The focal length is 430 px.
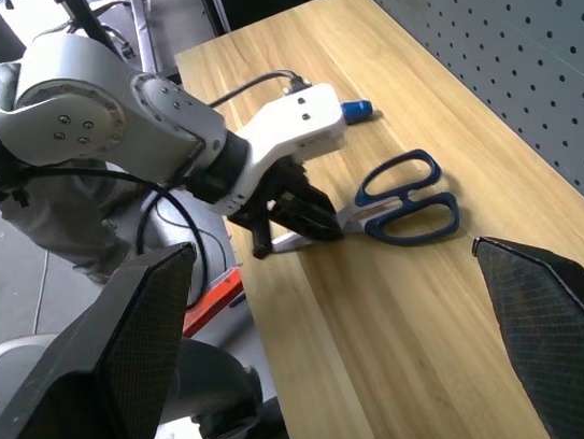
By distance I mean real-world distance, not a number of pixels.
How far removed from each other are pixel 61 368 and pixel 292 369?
0.277 metres

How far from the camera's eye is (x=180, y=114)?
263 mm

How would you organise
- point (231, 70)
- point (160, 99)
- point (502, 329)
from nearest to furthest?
point (502, 329), point (160, 99), point (231, 70)

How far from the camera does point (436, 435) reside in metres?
0.276

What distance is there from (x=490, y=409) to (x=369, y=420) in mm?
80

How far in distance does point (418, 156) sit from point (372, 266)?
0.118 m

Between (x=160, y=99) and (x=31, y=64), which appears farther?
(x=160, y=99)

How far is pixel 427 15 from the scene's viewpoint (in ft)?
1.513

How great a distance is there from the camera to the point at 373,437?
0.284m

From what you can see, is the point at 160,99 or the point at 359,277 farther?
the point at 359,277

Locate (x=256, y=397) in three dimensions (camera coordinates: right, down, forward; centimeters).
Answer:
(-5.9, 30.1, 71.1)

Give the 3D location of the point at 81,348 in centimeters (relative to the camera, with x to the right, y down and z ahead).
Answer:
(-3.2, 2.0, 6.4)

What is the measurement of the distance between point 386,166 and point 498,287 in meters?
0.315

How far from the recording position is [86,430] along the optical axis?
6.4cm

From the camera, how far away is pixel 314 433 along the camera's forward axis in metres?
0.293

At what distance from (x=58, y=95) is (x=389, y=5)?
1.506 feet

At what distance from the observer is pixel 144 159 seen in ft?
0.872

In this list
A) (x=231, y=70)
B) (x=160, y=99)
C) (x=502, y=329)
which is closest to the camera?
(x=502, y=329)

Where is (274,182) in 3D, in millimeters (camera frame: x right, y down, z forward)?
(-12, -27, 308)

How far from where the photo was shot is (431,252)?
34.8cm

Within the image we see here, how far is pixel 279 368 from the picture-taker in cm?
32.3

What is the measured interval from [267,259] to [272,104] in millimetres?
142

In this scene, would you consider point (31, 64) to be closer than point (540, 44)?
Yes
